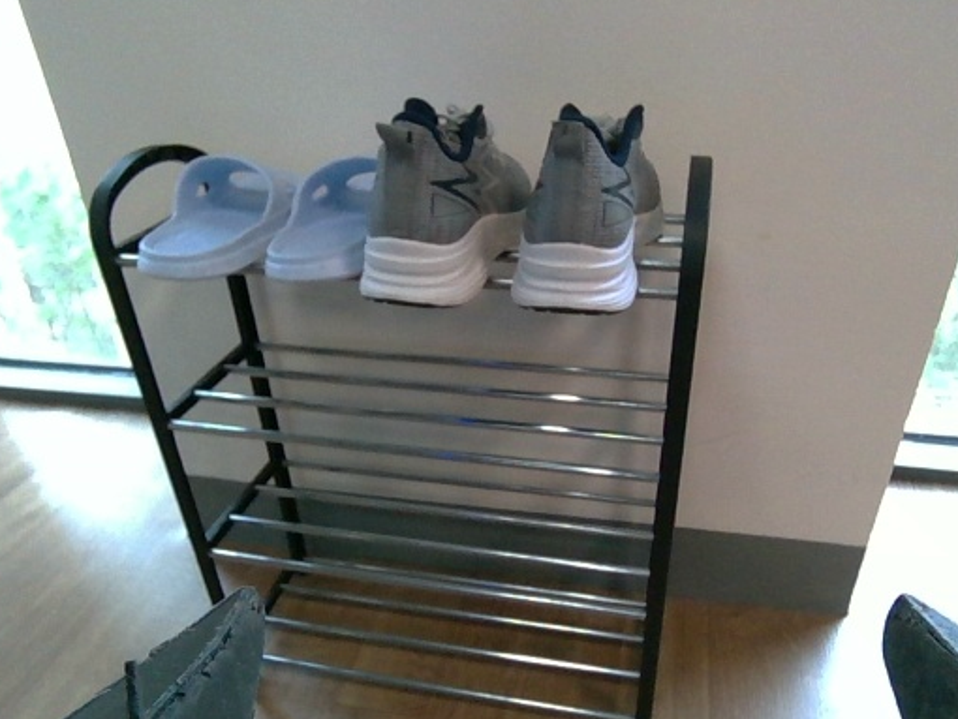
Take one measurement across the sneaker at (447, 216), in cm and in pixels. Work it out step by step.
True span ~ 13.3 cm
Opposite edges: (438, 304), (459, 112)
Span in the image = sqrt((459 - 438)**2 + (304 - 112)**2) = 193 px
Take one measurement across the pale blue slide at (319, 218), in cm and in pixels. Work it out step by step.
True span ~ 8.8 cm
Opposite edges: (311, 278), (327, 166)
Span in the image = sqrt((327 - 311)**2 + (278 - 166)**2) = 113 px
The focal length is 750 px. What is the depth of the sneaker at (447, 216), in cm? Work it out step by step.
Depth = focal length * true span / span in the image = 750 * 13.3 / 193 = 51.7 cm
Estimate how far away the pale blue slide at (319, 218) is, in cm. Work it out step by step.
Depth = focal length * true span / span in the image = 750 * 8.8 / 113 = 58.4 cm
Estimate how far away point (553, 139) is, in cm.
48.6
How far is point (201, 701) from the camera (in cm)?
8.1
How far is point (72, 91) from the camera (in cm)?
73.9
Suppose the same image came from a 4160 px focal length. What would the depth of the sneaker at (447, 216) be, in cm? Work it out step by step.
Depth = focal length * true span / span in the image = 4160 * 13.3 / 193 = 286.7 cm
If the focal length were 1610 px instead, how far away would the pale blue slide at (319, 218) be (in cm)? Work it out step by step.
Depth = focal length * true span / span in the image = 1610 * 8.8 / 113 = 125.4 cm
